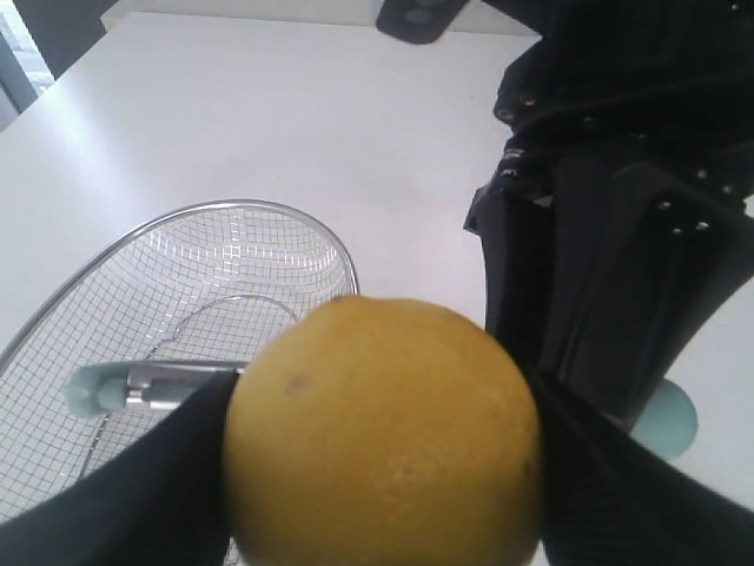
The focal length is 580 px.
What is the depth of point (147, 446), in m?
0.086
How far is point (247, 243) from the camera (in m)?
0.423
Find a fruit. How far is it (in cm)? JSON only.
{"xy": [383, 429], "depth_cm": 8.1}
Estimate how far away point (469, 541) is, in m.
0.081
